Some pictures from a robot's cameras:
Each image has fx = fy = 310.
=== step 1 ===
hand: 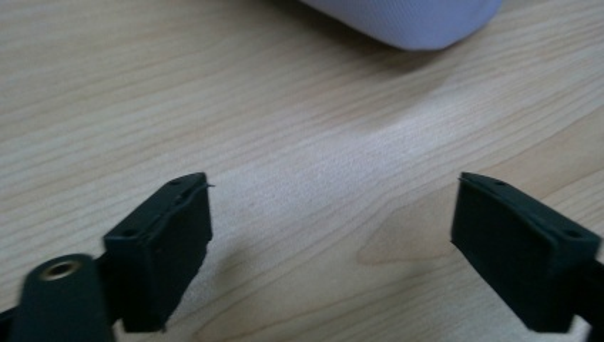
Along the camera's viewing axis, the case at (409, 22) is 12.9 centimeters out.
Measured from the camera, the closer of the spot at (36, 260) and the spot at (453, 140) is the spot at (36, 260).
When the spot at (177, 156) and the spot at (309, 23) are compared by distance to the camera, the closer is the spot at (177, 156).
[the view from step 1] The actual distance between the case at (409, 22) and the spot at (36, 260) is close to 17.1 centimeters.
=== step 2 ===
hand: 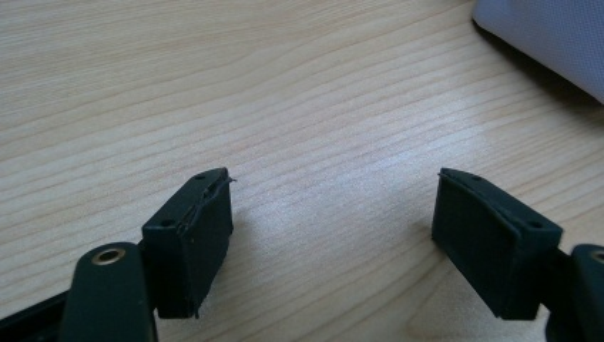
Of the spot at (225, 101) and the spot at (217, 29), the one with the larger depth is the spot at (217, 29).
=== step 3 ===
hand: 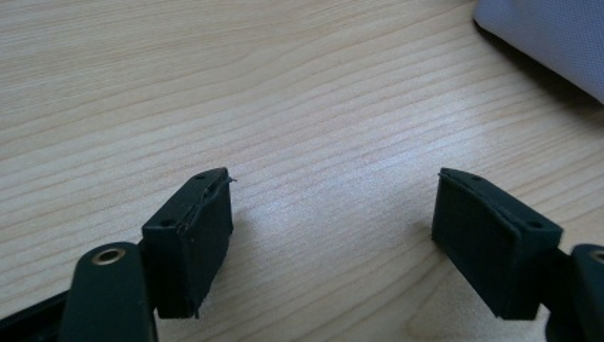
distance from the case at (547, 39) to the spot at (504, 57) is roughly 2.1 centimeters
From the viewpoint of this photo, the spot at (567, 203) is 11.2 centimeters away.
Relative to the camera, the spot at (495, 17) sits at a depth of 14.6 centimeters.
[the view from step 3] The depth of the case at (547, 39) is 12.7 centimeters.
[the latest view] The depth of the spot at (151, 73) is 14.2 centimeters.
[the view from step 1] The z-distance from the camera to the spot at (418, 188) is 12.5 centimeters.
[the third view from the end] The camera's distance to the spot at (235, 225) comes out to 11.8 centimeters.
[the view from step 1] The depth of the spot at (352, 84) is 15.1 centimeters.
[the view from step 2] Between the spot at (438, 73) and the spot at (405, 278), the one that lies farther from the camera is the spot at (438, 73).
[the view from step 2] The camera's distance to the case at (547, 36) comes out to 12.6 centimeters.
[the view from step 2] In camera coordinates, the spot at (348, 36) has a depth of 15.4 centimeters.
